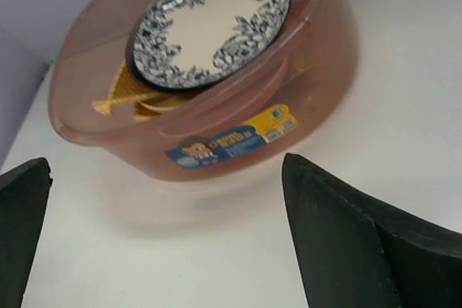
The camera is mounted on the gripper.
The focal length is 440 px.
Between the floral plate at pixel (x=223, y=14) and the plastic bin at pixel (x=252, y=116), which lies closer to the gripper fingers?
The plastic bin
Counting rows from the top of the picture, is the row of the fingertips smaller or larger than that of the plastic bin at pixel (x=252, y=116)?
Larger
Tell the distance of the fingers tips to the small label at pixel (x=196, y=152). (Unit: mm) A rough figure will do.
About 326 mm
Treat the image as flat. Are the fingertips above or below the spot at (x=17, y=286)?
Above
